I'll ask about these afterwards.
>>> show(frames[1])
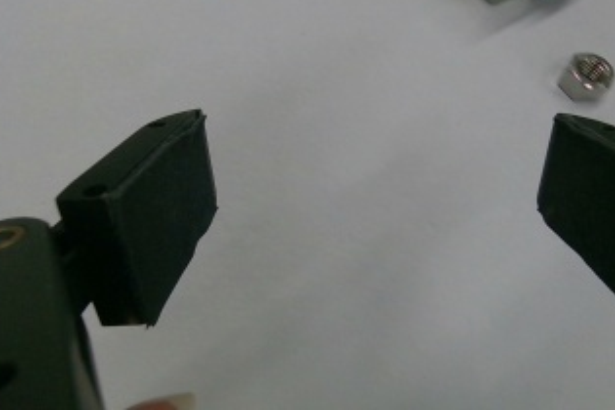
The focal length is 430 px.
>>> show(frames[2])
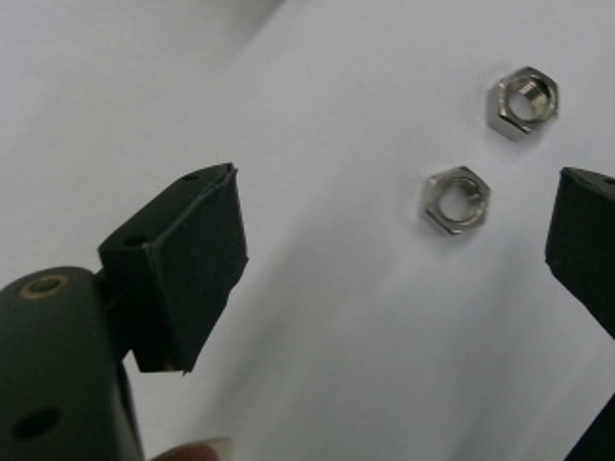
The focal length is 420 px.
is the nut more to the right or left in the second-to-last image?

right

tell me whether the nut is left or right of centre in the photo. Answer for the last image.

right

